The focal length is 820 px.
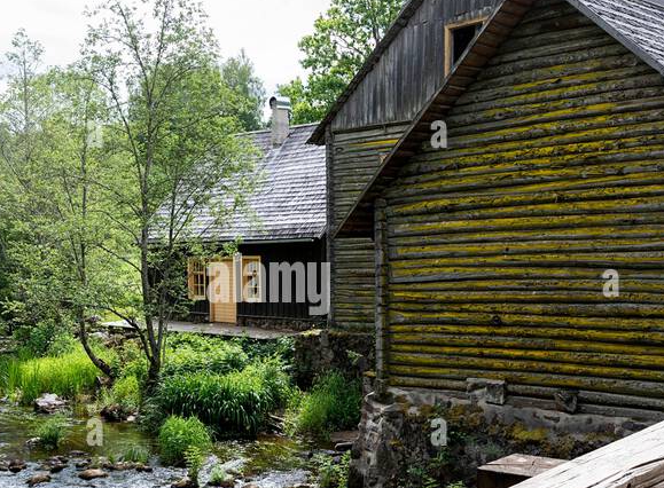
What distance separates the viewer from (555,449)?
32.1 ft

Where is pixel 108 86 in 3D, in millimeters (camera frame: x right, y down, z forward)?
(-4697, -3258, 17330)

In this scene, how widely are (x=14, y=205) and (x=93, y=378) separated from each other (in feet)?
21.8

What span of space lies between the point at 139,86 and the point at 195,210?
282 cm

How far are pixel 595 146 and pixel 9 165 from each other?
2283 centimetres

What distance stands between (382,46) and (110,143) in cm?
625

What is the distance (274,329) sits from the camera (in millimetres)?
21826

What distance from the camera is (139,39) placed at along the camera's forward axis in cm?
1709

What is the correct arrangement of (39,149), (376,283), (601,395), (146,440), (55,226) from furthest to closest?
(39,149), (55,226), (146,440), (376,283), (601,395)

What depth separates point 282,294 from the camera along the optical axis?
22.5 metres

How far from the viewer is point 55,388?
18.5 metres

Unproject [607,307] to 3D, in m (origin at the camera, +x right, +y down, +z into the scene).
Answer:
(3.14, 0.76, 9.72)

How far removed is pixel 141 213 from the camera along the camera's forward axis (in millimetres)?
17795

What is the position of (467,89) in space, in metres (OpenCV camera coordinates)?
(1.68, -1.92, 10.90)

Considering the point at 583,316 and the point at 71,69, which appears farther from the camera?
the point at 71,69

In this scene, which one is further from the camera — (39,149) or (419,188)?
(39,149)

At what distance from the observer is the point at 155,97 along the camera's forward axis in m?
17.5

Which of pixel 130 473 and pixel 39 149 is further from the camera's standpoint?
pixel 39 149

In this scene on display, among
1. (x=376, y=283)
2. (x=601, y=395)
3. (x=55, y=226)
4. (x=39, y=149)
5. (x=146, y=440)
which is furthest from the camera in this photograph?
(x=39, y=149)

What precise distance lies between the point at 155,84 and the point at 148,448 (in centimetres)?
765

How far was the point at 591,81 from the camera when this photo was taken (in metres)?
9.93

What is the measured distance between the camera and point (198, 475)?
1257cm

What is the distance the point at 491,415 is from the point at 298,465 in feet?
13.7
